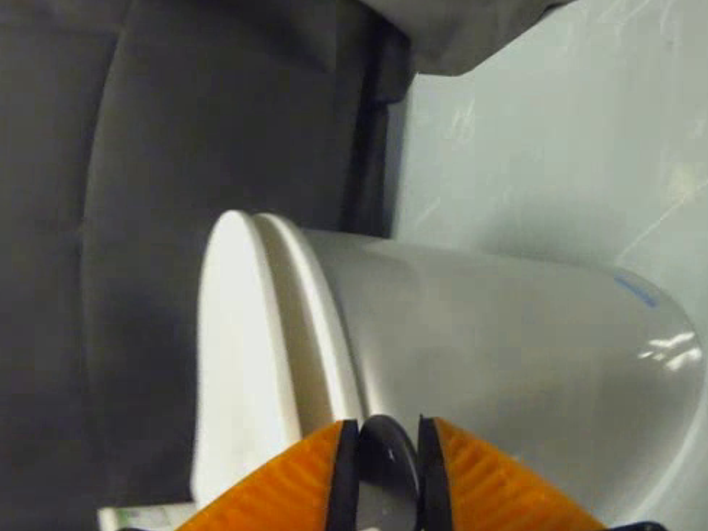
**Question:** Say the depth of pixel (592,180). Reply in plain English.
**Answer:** In this image, the depth of pixel (592,180) is roughly 463 millimetres.

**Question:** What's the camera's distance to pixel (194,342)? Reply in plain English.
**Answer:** The camera depth at pixel (194,342) is 780 millimetres.

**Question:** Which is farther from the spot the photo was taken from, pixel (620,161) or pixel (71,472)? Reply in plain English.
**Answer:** Comparing pixel (620,161) with pixel (71,472), the object at greater depth is pixel (71,472).

